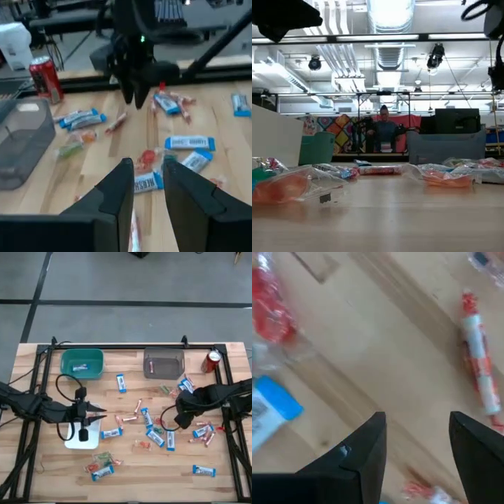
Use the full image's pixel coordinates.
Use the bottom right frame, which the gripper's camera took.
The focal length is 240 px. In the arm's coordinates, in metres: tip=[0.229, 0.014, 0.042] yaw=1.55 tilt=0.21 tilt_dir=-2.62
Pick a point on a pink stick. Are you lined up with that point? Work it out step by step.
Pink stick: at (479, 363)
Where the gripper would land: (426, 397)
Gap right in the picture: about 0.031 m
Gap up in the picture: about 0.025 m
Picture right, in the arm's axes = (cos(yaw), sin(yaw)) = (cos(1.55), sin(1.55)) = (0.021, 1.000)
Picture up, in the arm's axes = (-sin(yaw), cos(yaw)) = (-1.000, 0.021)
Move = gap right * picture right + gap up * picture up = 0.031 * (0.021, 1.000) + 0.025 * (-1.000, 0.021) = (-0.024, 0.032) m
New position = tip + move = (0.229, 0.014) + (-0.024, 0.032) = (0.205, 0.046) m
Length of the move = sqrt((-0.024)^2 + 0.032^2) = 0.040 m
Lined up (within 0.02 m)? 0.040 >= 0.02, so no
